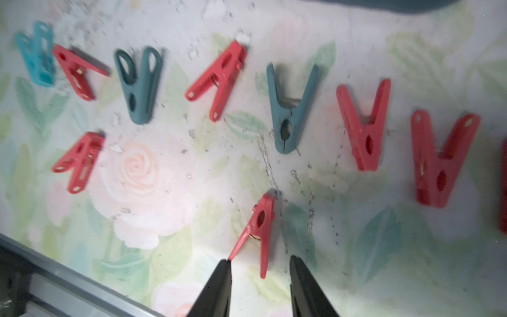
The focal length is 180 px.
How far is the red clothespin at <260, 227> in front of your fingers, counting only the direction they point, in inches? 1.3 inches
